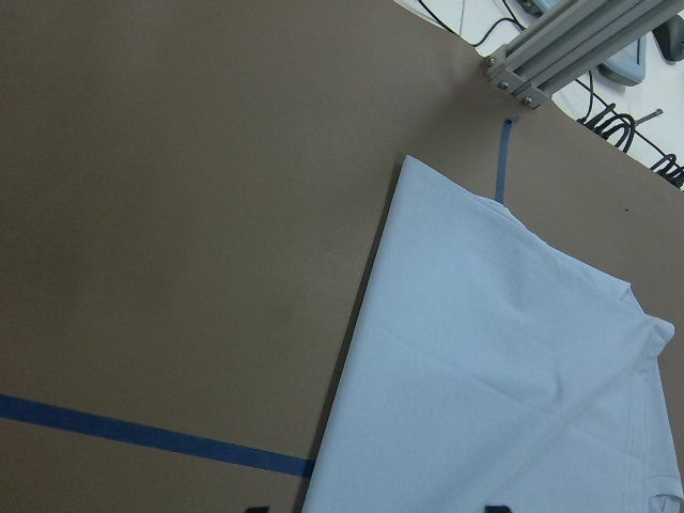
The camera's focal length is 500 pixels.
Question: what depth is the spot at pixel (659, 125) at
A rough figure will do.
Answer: 86 centimetres

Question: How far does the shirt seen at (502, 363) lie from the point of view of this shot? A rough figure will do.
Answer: 40 centimetres

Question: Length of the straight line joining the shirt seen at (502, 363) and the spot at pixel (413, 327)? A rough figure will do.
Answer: 9 centimetres

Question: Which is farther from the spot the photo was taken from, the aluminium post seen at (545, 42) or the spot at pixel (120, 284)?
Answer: the aluminium post seen at (545, 42)

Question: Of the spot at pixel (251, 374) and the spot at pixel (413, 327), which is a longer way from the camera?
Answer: the spot at pixel (413, 327)

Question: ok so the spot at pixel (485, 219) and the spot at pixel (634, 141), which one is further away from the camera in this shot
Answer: the spot at pixel (634, 141)

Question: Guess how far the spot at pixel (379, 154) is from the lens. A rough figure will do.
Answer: 40 centimetres

